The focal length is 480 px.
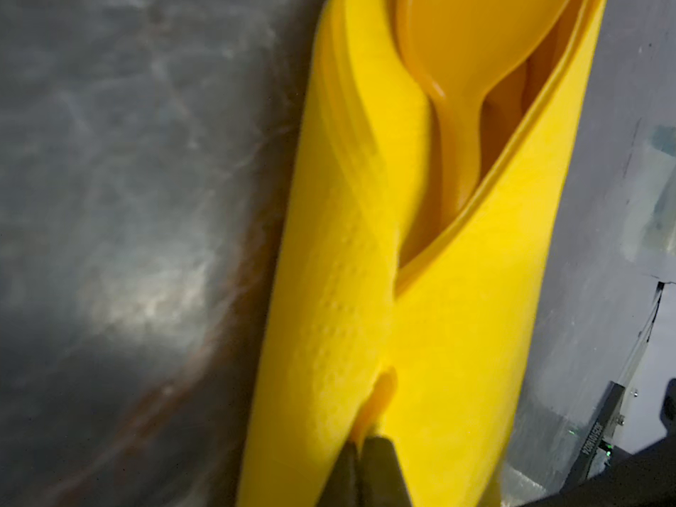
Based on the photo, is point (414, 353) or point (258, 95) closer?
point (258, 95)

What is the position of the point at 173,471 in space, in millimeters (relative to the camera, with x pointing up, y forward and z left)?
(-28, 71, 23)

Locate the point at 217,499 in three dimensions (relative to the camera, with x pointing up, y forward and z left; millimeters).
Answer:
(-36, 80, 19)

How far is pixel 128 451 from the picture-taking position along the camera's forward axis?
6.5 cm

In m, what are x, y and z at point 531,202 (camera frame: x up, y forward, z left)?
(0.011, 0.102, -0.042)

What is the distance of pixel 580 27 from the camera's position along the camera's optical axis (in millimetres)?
91

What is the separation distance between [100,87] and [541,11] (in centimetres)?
7.2

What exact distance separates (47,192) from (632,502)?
0.533 ft

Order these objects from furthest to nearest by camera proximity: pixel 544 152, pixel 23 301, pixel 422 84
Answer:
1. pixel 544 152
2. pixel 422 84
3. pixel 23 301

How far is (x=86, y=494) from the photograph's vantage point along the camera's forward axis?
0.203ft

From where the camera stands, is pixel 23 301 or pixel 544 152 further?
pixel 544 152

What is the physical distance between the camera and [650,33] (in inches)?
8.09

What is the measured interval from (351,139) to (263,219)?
1.7 cm

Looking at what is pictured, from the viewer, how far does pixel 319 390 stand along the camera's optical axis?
0.075 meters

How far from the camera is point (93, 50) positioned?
46mm

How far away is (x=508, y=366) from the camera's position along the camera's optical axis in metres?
0.128

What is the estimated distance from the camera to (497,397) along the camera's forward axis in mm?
130

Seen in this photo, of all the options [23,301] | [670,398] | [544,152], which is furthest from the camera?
[670,398]

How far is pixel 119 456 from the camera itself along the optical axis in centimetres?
6.4

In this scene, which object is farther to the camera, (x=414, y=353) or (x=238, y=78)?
(x=414, y=353)

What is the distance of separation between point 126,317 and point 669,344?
0.792m
